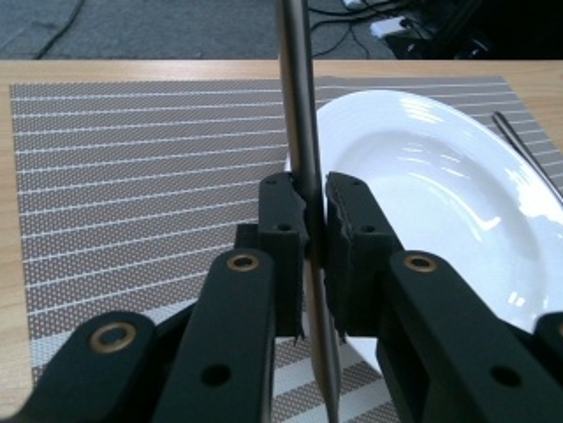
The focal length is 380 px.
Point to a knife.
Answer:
(299, 133)

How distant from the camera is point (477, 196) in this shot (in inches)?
10.82

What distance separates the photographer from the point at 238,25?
132.3 cm

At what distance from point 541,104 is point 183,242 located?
15.93 inches

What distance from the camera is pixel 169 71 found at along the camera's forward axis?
0.266 metres

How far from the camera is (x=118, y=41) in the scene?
1.121 m

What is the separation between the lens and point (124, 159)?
22.1 cm

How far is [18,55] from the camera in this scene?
995 mm

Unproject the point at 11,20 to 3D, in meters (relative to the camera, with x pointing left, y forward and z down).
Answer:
(0.738, 1.043, -0.522)

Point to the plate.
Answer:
[458, 194]

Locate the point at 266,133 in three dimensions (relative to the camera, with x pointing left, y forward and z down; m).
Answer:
(0.010, 0.264, -0.054)

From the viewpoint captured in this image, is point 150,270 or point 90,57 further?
point 90,57

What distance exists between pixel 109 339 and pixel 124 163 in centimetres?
17.7

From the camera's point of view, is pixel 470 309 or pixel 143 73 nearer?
pixel 470 309

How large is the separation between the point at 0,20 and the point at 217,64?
3.642 ft

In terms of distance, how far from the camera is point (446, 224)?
0.860ft

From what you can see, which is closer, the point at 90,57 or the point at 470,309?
the point at 470,309

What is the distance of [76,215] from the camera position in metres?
0.196

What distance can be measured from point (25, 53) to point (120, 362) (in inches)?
48.44
